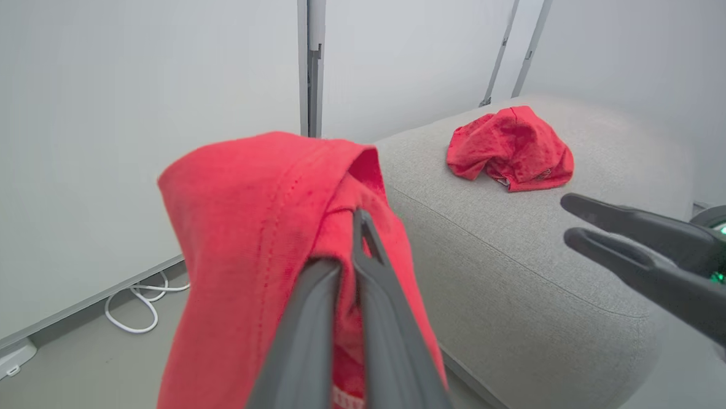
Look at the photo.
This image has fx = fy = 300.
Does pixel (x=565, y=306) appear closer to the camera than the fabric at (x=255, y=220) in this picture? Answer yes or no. No
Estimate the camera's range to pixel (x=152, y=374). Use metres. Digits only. 0.544
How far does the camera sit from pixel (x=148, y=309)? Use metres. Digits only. 0.652
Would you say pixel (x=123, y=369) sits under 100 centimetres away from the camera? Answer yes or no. Yes
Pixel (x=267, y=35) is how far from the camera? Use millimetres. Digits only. 600
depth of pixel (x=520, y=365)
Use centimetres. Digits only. 40.2
